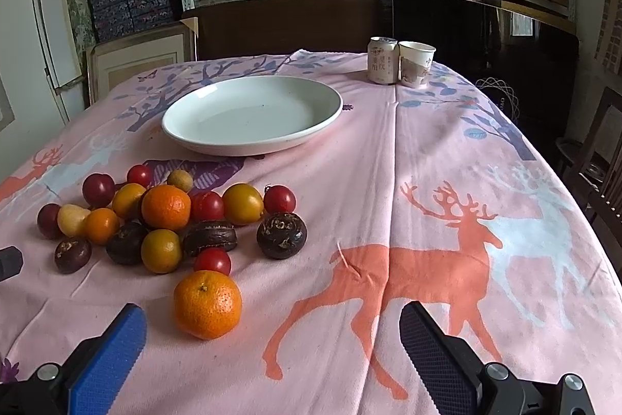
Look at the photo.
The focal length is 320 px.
Q1. If you packed items into a bag while scanning the picture left to right, would the lone orange at [208, 303] go in after the paper cup?
(A) no
(B) yes
A1. (A) no

Q2. Seen from the camera, in which direction would pushing the lone orange at [208, 303] sideways never bring it nearer to the paper cup: right or left?
(A) right
(B) left
A2. (B) left

